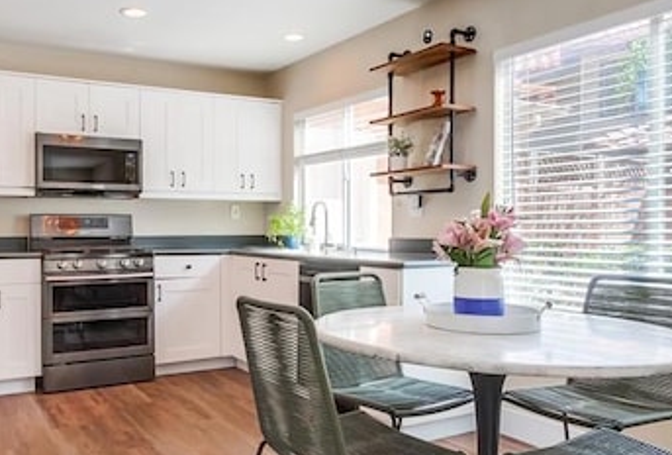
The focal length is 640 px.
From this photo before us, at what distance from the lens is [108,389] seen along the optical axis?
13.7 feet

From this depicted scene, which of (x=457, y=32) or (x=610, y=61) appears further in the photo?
(x=457, y=32)

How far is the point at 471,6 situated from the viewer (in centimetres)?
371

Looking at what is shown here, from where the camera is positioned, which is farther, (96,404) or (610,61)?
(96,404)

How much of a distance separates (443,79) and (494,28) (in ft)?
1.45

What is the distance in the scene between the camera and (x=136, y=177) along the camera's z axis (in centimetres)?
464

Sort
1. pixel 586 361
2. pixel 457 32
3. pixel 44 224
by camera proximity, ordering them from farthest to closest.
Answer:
pixel 44 224, pixel 457 32, pixel 586 361

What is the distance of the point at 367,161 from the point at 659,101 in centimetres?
209

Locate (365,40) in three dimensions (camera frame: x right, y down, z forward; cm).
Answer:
(19, -131, 454)

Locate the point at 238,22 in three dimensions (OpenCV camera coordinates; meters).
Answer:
(-0.66, -1.37, 4.24)

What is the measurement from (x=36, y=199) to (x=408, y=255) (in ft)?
8.96

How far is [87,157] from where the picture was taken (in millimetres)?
4491

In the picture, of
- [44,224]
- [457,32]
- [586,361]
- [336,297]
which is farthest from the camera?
[44,224]

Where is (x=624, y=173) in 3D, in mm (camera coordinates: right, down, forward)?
(1268, -241, 3039)

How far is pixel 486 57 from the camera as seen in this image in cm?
364

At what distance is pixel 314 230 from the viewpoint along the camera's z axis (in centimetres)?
508

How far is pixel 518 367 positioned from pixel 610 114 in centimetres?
192

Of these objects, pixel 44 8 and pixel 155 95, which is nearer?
pixel 44 8

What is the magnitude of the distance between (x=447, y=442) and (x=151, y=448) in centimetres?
151

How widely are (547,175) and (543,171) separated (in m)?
0.03

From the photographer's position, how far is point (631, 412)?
7.40ft

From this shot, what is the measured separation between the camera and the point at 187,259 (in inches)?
184

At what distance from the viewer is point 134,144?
4634 mm
